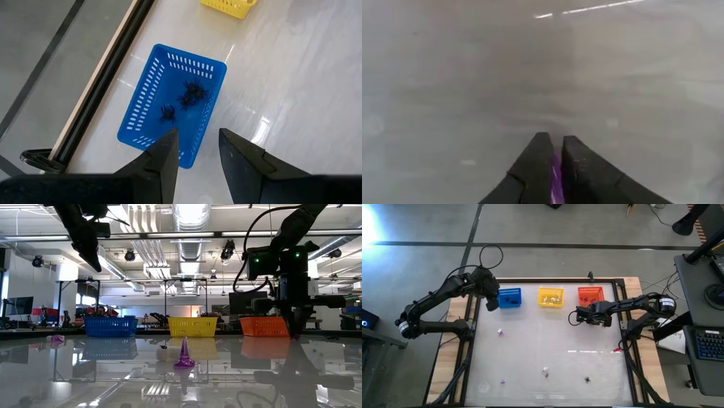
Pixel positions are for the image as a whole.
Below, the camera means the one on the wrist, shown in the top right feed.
1. how far apart point (428, 167) and point (590, 42)
A: 4.4 inches
B: 1.8 inches
C: 1.1 inches
D: 2.8 inches
D: 2.8 inches
2. Tell me how far it is between point (666, 92) and point (611, 143).
A: 1.9 inches
B: 1.0 inches
C: 3.5 inches
B: 1.0 inches
3. What depth would a depth sensor at the camera report for point (590, 42)?
A: 8.1 inches
B: 4.1 inches
C: 2.0 inches
B: 4.1 inches
4. Depth estimate for point (622, 9), please.
A: 14.7 inches
B: 7.7 inches
C: 4.0 inches
D: 28.1 inches
C: 4.0 inches
5. Camera distance of point (428, 167)?
A: 13.8 inches
B: 25.2 inches
C: 7.6 inches
D: 4.2 inches
D: 4.2 inches
